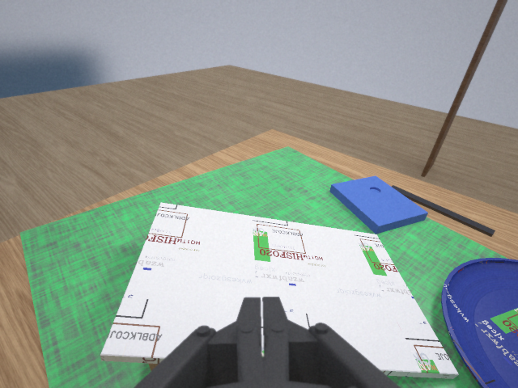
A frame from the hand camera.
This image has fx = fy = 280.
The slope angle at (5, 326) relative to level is 0 deg.
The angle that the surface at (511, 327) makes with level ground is 0 deg.
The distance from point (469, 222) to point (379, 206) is 11.1cm.
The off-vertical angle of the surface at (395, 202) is 90 deg.
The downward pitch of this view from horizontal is 34 deg.
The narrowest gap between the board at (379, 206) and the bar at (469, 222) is 1.0cm.
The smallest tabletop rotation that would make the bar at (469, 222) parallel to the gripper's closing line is 48 deg.
